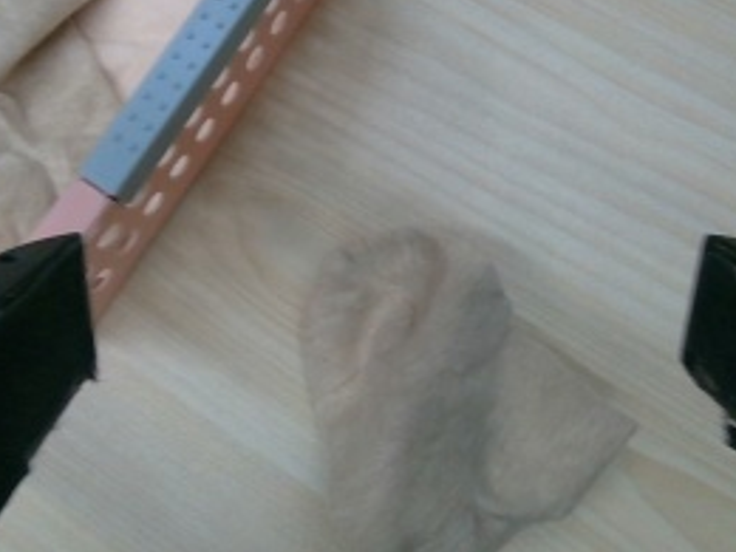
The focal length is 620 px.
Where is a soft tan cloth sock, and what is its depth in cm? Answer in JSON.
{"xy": [474, 434], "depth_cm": 19.8}
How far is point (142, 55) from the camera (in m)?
0.231
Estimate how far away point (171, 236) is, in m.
0.224
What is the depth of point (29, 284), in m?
0.074
